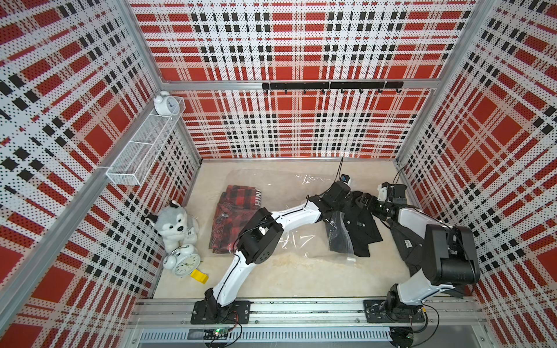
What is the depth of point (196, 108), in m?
1.022
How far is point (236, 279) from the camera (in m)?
0.596
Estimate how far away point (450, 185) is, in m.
0.895
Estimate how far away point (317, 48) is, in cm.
82.4
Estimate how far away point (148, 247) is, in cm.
84.0
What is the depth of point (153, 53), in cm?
82.9
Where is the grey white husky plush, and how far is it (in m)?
(177, 228), 0.782 m
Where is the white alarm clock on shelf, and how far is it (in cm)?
(165, 104), 81.3 cm
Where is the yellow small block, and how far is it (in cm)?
(198, 275), 81.5 cm
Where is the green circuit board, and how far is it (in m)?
(223, 331), 0.700 m
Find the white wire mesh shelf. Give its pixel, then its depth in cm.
(132, 167), 69.4 cm
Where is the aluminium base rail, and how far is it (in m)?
(272, 321), 0.742 m
